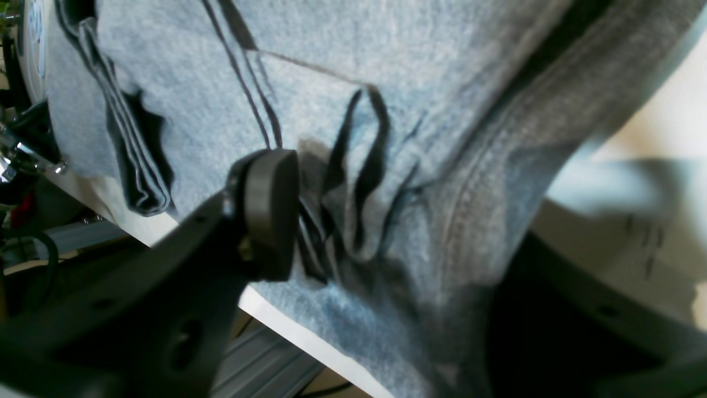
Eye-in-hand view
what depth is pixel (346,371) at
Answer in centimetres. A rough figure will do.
16 centimetres
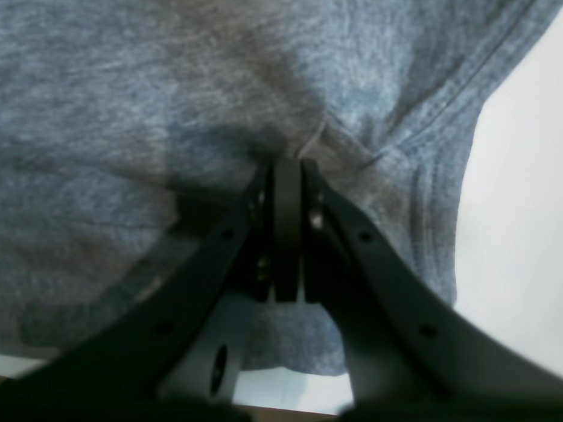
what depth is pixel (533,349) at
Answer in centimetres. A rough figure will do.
18 centimetres
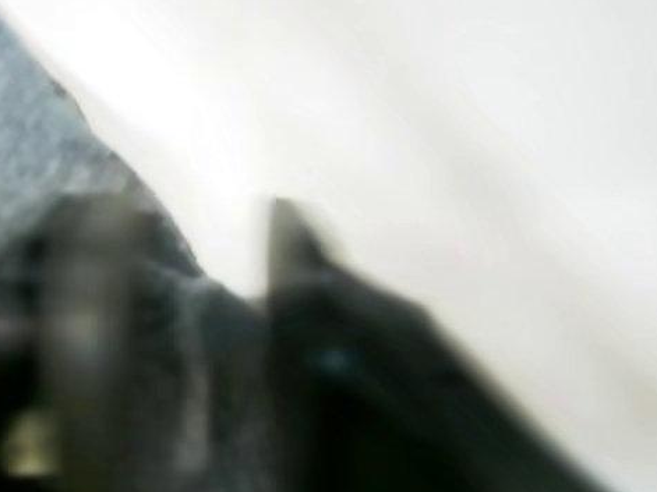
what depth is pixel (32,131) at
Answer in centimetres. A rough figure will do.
12 centimetres
